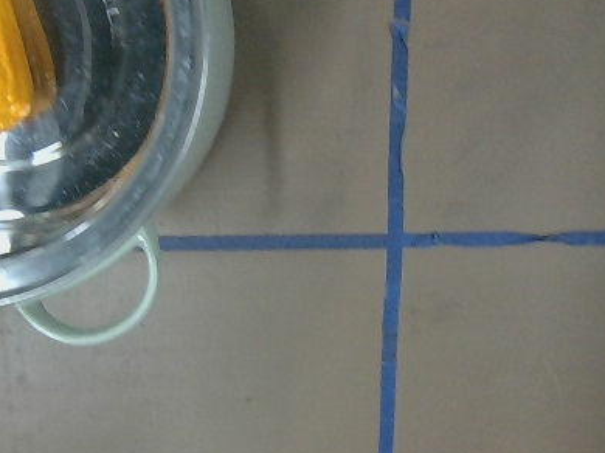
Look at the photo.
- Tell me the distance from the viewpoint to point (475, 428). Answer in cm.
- Estimated at 48.5cm.
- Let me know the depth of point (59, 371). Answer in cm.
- Depth: 46.5cm.
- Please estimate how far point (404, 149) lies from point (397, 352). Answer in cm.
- They're about 13.3cm apart.
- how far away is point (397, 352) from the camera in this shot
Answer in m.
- Its depth is about 0.470m.
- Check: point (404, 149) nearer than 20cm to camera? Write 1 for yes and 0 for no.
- 0
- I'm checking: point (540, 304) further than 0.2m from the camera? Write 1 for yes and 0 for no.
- 1
